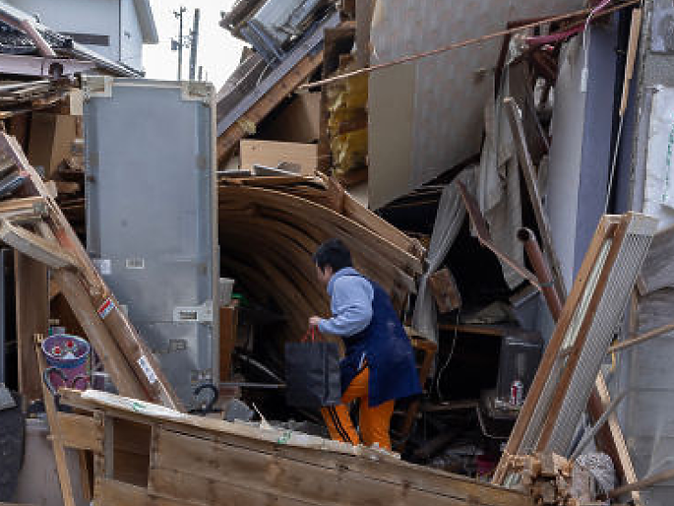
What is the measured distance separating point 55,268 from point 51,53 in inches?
204

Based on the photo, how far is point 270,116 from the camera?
1418cm

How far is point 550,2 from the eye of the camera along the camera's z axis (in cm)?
1005

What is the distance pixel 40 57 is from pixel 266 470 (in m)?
6.80

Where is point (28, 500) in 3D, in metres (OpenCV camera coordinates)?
(-1.97, 1.60, 7.85)

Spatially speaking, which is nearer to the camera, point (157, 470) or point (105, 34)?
point (157, 470)

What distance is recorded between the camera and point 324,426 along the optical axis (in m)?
9.17

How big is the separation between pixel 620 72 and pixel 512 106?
1.48 m

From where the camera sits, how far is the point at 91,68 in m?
12.0

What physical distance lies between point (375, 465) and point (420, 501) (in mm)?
261

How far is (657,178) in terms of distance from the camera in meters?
8.13

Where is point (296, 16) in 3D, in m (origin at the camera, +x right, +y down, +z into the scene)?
(-0.41, -2.59, 13.73)

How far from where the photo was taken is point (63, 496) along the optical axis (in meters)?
7.70

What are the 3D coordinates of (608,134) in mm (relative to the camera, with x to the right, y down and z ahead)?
(2013, -877, 8829)

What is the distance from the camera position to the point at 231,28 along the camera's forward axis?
14.9m

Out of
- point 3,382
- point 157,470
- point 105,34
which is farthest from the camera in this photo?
point 105,34

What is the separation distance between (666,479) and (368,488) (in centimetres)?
248

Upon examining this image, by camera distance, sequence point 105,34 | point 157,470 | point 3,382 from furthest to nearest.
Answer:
1. point 105,34
2. point 3,382
3. point 157,470

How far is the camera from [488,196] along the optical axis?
10571 mm

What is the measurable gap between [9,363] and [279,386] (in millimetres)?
2759

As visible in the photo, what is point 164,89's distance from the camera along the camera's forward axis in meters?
8.49

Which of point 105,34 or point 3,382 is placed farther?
point 105,34
